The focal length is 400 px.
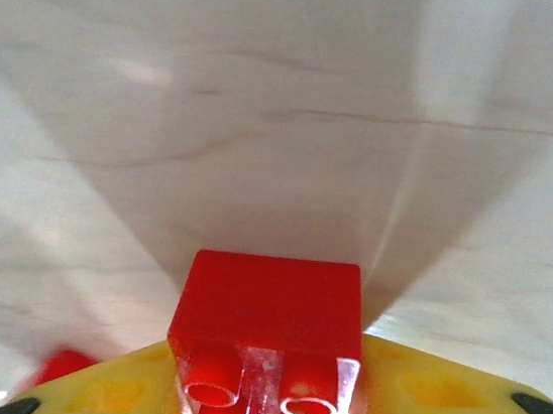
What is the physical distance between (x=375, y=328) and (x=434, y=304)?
0.047 feet

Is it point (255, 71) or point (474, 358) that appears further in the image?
point (474, 358)

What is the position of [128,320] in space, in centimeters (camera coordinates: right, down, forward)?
(-3.7, 2.9, 9.8)

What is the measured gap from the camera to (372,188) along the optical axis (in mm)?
61

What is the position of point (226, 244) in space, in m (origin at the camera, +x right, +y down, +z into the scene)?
(-0.009, 0.007, 0.074)

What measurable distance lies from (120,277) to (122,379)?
2.3 centimetres

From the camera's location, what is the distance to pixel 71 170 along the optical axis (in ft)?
0.22

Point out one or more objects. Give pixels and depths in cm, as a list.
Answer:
- red lego [265,310]: 6.3 cm

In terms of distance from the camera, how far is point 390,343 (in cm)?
8.3

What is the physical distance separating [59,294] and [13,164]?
1.58 inches

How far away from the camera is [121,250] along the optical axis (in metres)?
0.08

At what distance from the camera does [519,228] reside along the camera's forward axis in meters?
0.06

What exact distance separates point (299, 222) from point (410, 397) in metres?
0.03

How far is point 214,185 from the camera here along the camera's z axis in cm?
6.5

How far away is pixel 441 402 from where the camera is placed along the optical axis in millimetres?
71

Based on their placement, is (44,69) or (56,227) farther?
(56,227)

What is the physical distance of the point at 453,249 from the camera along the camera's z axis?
2.65 inches
